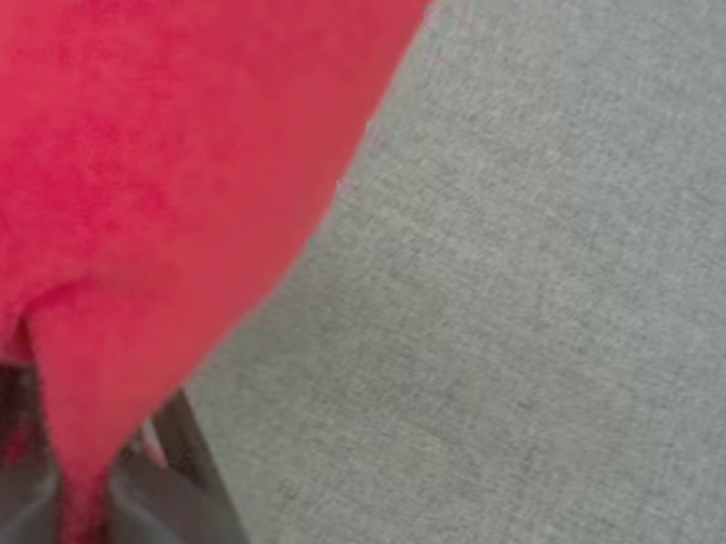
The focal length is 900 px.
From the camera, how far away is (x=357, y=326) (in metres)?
0.227

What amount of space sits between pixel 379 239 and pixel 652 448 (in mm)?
84

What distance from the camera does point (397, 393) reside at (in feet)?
0.750

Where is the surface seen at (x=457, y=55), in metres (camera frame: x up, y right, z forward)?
(0.057, 0.024, 0.253)

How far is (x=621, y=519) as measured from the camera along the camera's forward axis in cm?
24.9

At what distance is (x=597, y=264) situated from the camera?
259 millimetres

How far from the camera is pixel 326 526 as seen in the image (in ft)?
0.710

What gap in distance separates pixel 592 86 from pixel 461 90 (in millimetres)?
40

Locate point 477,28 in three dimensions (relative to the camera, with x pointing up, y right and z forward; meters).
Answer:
(0.065, 0.030, 0.258)

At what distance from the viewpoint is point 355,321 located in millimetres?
227

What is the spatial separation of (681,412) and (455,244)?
0.070 meters

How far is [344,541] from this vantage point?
21.8 centimetres

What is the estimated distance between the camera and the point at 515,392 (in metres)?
0.242

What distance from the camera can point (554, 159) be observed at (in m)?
0.260

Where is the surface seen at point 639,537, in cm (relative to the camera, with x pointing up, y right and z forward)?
(-6.3, 6.2, 25.0)

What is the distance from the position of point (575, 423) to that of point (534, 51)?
0.319 feet
